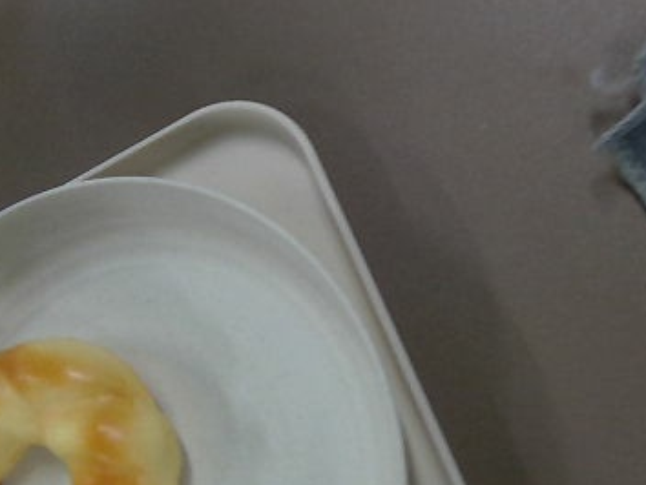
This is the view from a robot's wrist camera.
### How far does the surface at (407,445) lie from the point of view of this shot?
~26.5 centimetres

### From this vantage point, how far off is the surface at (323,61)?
~30.2 centimetres

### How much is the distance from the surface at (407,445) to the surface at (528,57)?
~13.3 centimetres

